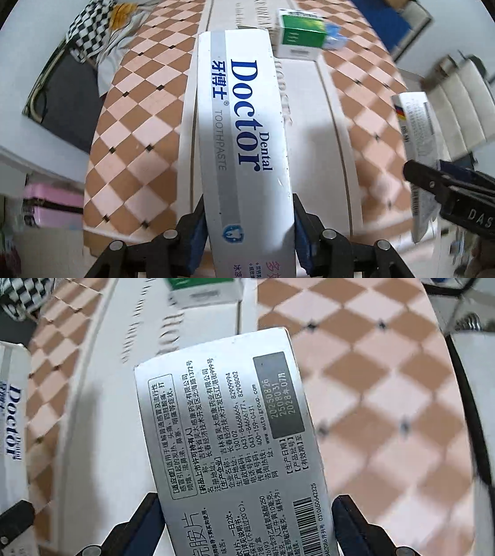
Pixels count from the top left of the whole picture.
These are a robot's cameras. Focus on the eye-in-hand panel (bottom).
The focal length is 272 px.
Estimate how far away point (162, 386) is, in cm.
11.3
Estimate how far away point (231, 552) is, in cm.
10.7
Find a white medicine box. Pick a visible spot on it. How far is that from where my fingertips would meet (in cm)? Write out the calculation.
Where the fingertips would meet: pixel (250, 501), depth ≈ 12.9 cm
White medicine box: pixel (237, 475), depth ≈ 10.9 cm
Forward = object depth − fingertip depth = 10.9 − 12.9 = -2.0 cm
Right of the fingertips ≈ -0.5 cm
Down from the fingertips ≈ -1.6 cm
Straight-line distance = √(forward² + right² + down²) = √((-2.0)² + (-0.5)² + (-1.6)²) = 2.6 cm
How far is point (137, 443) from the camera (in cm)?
28.1
